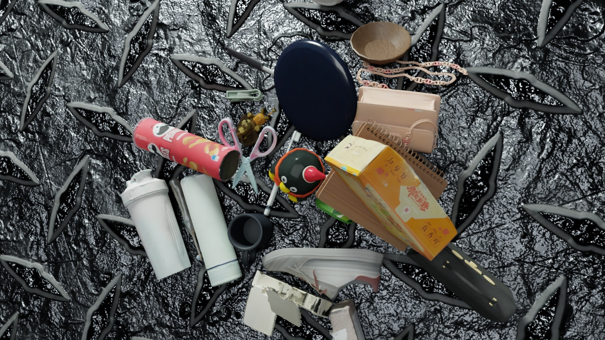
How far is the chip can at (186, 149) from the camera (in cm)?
89.5
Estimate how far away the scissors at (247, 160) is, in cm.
87.9
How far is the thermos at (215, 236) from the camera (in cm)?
89.3
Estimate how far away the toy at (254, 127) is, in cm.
89.3
